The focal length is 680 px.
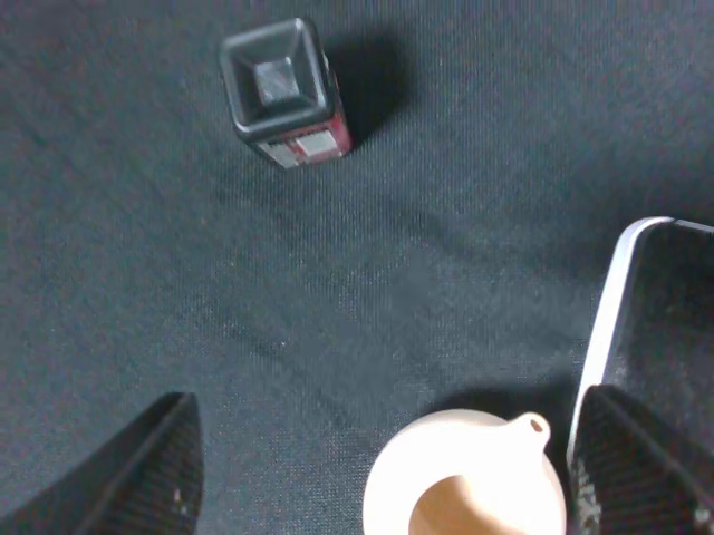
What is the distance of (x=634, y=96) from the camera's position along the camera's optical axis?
32.9cm

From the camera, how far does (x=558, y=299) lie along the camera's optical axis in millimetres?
329

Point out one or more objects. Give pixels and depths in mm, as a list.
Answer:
- teapot (470, 490): 321 mm

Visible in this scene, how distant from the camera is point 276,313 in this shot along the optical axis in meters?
0.342

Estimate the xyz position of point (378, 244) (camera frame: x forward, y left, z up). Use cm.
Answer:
(33.8, -1.2, 1.0)

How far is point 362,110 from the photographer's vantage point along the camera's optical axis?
340mm

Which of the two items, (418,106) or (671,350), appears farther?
(418,106)

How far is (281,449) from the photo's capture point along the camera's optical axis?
34.0cm

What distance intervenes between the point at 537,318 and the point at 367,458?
0.354ft

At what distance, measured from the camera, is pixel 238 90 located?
265 millimetres

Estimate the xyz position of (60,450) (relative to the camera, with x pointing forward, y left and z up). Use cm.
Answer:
(34.9, 15.0, -9.5)

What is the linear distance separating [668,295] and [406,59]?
0.547 feet

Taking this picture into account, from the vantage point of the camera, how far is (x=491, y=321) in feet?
1.089

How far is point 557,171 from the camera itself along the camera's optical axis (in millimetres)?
331

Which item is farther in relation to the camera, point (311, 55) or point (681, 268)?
point (681, 268)

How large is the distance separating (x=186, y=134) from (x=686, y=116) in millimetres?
245

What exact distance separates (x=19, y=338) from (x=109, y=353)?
4.8cm

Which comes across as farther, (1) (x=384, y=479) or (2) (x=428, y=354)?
(2) (x=428, y=354)
